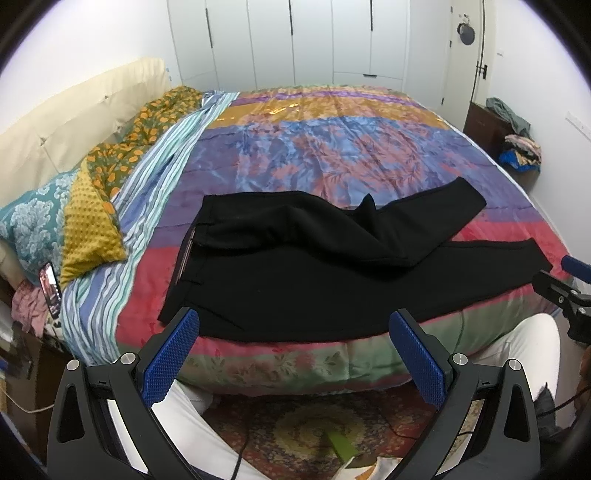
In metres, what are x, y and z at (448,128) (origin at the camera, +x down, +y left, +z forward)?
(-0.603, -0.809, 0.861)

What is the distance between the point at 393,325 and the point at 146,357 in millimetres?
115

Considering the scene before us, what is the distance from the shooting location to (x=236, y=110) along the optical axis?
40.99 inches

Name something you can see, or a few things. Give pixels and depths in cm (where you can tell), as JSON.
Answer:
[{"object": "patterned rug", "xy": [314, 432], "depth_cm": 54.6}, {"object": "cream headboard", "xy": [74, 115]}, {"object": "phone", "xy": [50, 288]}, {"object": "colourful quilt", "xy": [332, 148], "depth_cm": 69.3}]

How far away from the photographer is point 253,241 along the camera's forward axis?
0.440m

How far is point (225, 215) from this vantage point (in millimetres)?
500

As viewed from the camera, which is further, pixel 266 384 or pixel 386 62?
pixel 386 62

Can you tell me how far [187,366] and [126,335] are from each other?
14.2 centimetres

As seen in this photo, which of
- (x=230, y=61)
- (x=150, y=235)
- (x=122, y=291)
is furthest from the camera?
(x=230, y=61)

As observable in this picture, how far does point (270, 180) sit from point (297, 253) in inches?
10.66

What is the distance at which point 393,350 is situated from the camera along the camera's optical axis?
29.5 cm

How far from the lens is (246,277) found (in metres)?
0.396

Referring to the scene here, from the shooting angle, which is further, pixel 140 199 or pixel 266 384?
pixel 140 199

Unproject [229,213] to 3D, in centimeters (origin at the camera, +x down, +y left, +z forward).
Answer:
(-7.0, 14.2, 50.2)

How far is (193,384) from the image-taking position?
332 millimetres

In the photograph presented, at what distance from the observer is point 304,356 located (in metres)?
0.306

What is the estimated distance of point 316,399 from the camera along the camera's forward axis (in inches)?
24.53

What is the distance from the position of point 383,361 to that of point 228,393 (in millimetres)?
273
